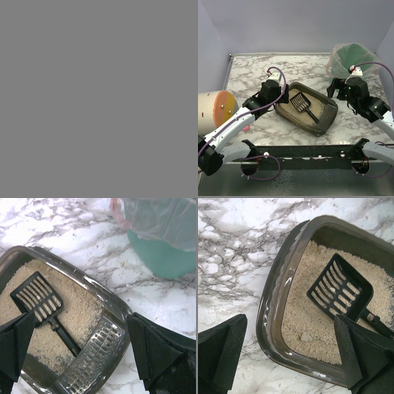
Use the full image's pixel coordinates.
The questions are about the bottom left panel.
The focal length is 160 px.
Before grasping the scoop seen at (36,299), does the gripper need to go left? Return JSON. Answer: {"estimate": true}
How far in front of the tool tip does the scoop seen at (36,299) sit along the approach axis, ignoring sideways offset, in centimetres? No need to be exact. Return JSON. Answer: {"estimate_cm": 18}
